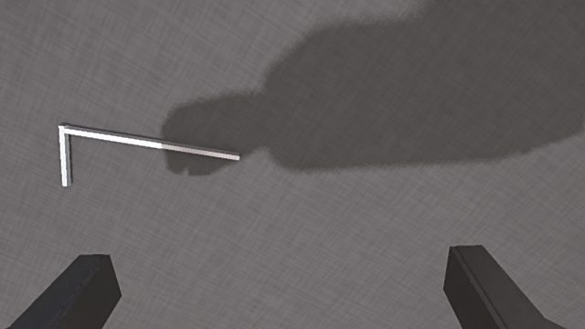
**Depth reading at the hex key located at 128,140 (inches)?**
6.8 in

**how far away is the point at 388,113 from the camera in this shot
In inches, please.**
6.8 in

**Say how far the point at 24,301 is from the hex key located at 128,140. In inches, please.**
4.9 in

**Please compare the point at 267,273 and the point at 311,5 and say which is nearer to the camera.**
The point at 311,5

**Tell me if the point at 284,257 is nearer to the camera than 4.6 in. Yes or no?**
No

